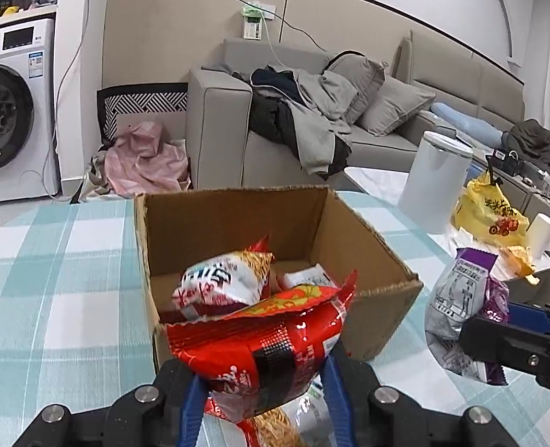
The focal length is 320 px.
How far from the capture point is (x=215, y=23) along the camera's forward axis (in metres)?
1.78

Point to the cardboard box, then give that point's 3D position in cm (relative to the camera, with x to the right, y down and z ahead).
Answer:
(380, 308), at (8.8, 7.0, 25.1)

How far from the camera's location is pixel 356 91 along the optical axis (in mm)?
1727

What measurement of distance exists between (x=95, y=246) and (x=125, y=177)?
4.411 ft

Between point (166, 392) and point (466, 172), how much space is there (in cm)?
89.4

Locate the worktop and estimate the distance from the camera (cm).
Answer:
(30, 298), 29.7 cm

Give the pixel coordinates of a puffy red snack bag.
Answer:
(260, 341)

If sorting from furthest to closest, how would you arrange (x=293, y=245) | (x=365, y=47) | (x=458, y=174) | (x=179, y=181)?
(x=365, y=47), (x=179, y=181), (x=458, y=174), (x=293, y=245)

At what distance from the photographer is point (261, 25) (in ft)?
6.03

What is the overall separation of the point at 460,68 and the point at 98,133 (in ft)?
9.87

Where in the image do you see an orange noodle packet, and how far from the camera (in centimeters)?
(275, 445), 19.0 centimeters

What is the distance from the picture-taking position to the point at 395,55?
2.23m

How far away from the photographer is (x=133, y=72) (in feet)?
5.97

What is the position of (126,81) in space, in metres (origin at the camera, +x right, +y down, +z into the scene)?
(-0.976, -0.971, 1.838)

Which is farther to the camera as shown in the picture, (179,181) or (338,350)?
(179,181)

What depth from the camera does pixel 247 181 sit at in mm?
1665

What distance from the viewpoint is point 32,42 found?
99.1cm

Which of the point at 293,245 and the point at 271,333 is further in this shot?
the point at 293,245

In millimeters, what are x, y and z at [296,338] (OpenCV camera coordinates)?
(7, 36, 97)

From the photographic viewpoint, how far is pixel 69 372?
23.6 centimetres

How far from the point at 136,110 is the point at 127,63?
13.47 inches
